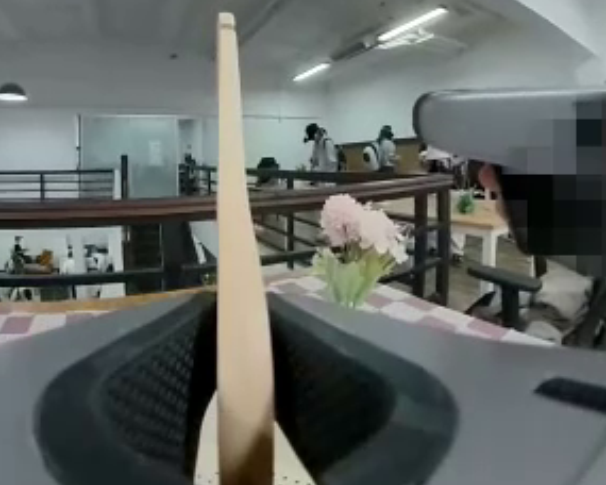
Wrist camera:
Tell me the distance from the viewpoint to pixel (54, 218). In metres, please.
Around 0.781 metres.

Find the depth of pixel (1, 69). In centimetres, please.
I'd say 351.2 centimetres.

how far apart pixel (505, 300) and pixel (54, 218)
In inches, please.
Best guess: 57.0 inches.

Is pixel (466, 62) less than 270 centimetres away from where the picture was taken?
No

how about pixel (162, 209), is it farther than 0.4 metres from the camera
Yes

